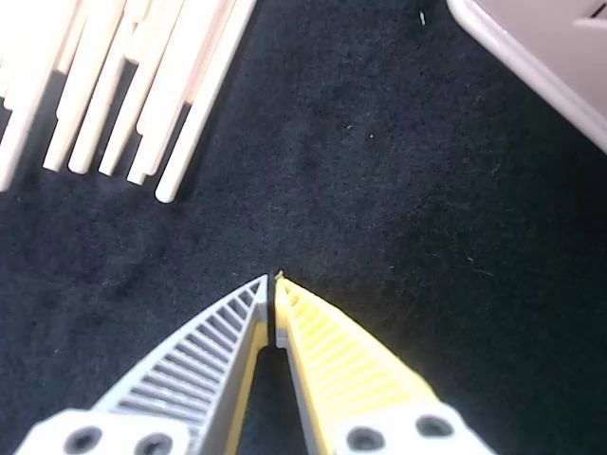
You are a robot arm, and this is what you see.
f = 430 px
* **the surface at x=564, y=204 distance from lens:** 14.0 centimetres.
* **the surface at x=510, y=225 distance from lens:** 14.1 centimetres.
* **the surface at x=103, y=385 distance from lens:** 15.6 centimetres.
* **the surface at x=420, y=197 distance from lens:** 14.5 centimetres.
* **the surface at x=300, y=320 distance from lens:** 11.0 centimetres.
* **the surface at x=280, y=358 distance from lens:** 14.5 centimetres.
